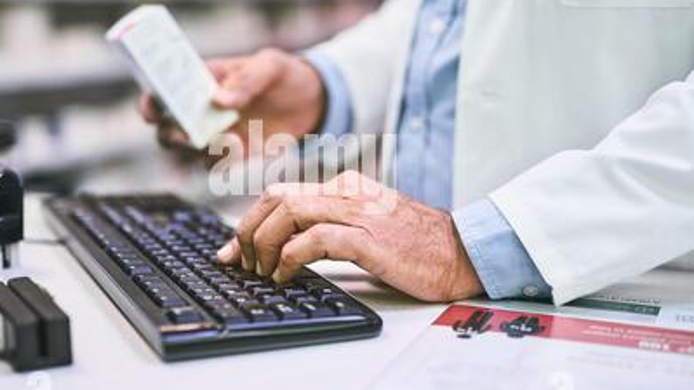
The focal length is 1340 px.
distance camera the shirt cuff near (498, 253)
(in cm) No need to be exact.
Its depth is about 111 centimetres.
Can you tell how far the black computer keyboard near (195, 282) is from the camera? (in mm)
Depth: 1071 millimetres.
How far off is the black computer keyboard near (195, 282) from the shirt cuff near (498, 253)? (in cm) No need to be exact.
Roughly 25 centimetres in a straight line.
